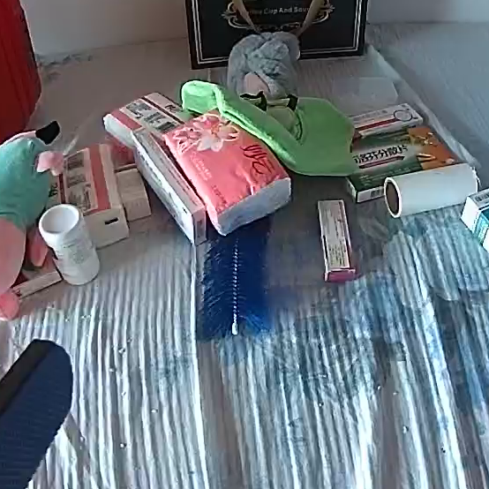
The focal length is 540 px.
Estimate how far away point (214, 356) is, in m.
0.44
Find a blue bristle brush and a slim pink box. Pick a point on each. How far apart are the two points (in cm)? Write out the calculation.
Blue bristle brush: pixel (233, 284), depth ≈ 48.5 cm
Slim pink box: pixel (336, 238), depth ≈ 52.1 cm
Offset across the image ≈ 10.4 cm
Depth offset = 52.1 − 48.5 = 3.6 cm
Straight-line distance = √(offset across the image² + depth offset²) = √(10.4² + 3.6²) = 11.0 cm
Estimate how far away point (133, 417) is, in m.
0.39
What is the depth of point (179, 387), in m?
0.41
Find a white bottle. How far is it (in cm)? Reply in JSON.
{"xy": [71, 244], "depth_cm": 45.1}
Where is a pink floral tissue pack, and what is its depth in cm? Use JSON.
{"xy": [231, 164], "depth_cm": 50.3}
